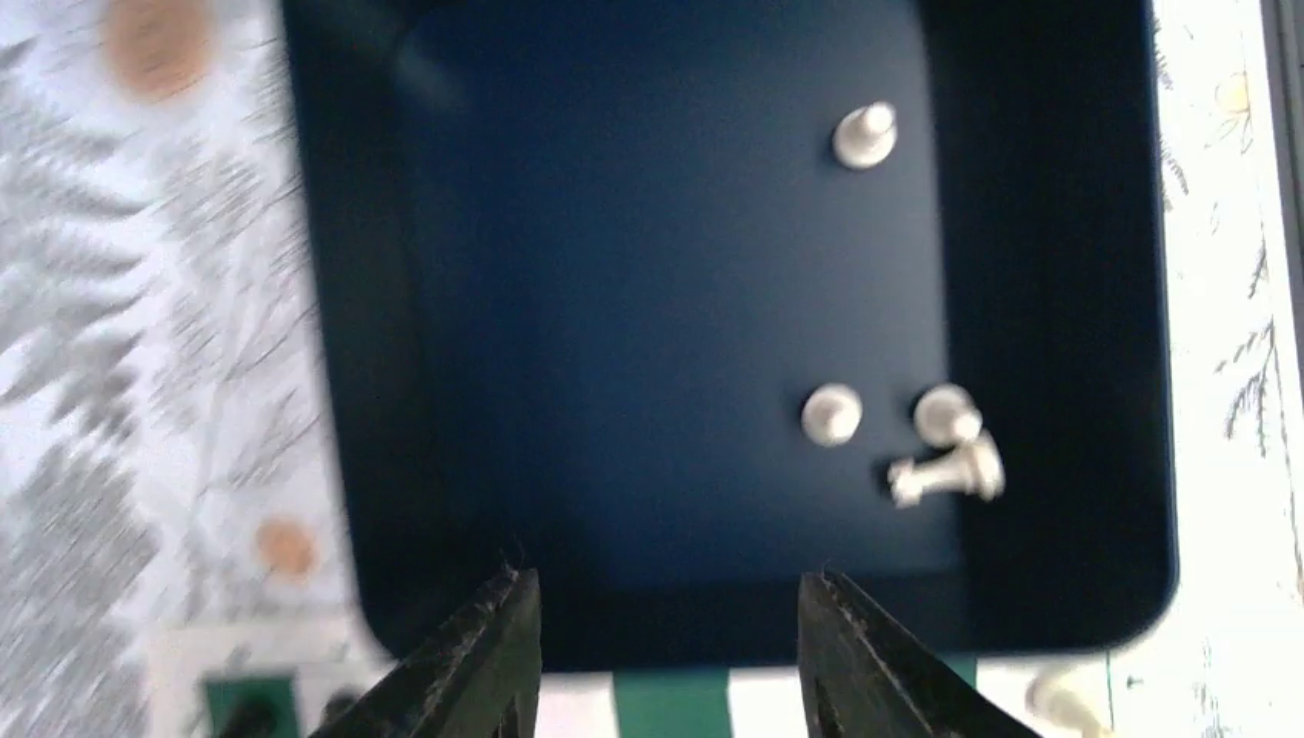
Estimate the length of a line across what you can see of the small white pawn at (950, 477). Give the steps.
Real size ≈ 3.0 cm
Edge pixels: (894, 497), (1001, 461)
Size in pixels = √((1001 − 894)² + (497 − 461)²) = 113 px
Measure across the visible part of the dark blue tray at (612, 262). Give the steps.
Real size ≈ 19.0 cm
Edge pixels: (325, 339), (1163, 310)
Size in pixels = √((1163 − 325)² + (339 − 310)²) = 839 px
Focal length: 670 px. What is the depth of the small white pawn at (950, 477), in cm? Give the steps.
Distance from the camera = focal length × real size ÷ size in pixels = 670 × 3.0 ÷ 113 = 17.8 cm
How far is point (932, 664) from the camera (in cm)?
6.3
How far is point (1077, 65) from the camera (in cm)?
15.6
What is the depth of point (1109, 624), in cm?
14.3
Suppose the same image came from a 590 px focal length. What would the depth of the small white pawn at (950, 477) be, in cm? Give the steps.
Distance from the camera = focal length × real size ÷ size in pixels = 590 × 3.0 ÷ 113 = 15.7 cm
